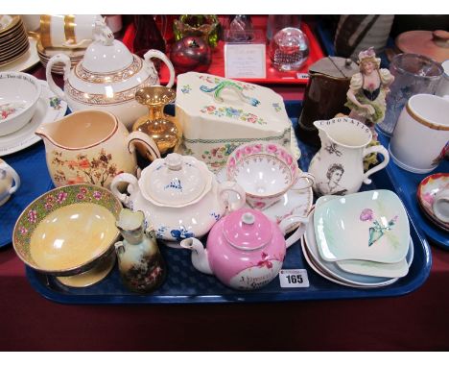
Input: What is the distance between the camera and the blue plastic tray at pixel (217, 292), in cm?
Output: 75.9
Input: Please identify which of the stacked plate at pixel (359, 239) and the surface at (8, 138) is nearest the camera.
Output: stacked plate at pixel (359, 239)
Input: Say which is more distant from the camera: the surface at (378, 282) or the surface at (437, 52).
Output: surface at (437, 52)
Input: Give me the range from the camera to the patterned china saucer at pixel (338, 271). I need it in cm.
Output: 75.2
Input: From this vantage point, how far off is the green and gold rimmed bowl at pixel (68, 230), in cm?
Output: 79.4
